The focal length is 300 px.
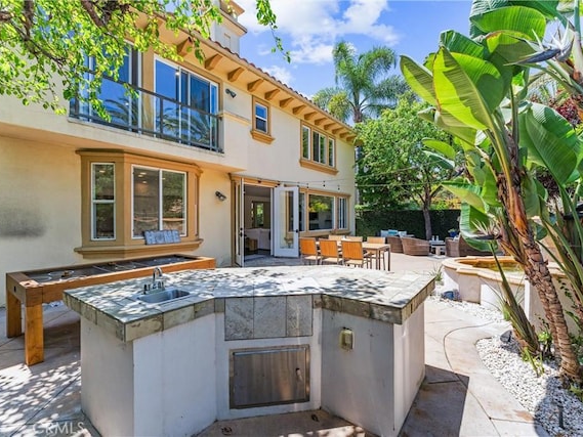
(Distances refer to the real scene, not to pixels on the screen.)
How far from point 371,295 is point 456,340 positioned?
116 inches

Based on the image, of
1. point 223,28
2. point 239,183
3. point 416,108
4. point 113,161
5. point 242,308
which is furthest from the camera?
point 416,108

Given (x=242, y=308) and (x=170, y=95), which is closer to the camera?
(x=242, y=308)

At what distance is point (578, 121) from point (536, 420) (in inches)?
376

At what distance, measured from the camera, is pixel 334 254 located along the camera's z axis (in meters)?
8.87

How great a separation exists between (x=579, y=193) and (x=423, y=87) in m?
2.83

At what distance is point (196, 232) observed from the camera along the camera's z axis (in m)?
9.49

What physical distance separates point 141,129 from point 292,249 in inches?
280

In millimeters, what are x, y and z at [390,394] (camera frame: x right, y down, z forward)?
(881, 1557, 2601)

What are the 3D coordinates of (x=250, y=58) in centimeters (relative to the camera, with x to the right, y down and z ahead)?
(-144, -565, 1049)

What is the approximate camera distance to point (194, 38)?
17.1ft

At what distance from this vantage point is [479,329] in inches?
205

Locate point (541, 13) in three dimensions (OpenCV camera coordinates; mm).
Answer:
(2429, -1988, 2833)

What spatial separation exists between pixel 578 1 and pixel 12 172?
9.60 meters

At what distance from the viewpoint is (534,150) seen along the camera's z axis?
3.17 m

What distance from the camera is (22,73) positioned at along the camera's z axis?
5.73m

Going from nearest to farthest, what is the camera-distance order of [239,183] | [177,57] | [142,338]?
[142,338]
[177,57]
[239,183]

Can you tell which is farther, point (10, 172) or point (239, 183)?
point (239, 183)

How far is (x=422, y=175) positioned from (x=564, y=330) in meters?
15.6

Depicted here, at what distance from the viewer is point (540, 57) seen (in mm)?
2357

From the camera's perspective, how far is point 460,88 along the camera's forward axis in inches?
106

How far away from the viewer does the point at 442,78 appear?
2.67 m

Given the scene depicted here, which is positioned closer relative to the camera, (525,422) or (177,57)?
(525,422)
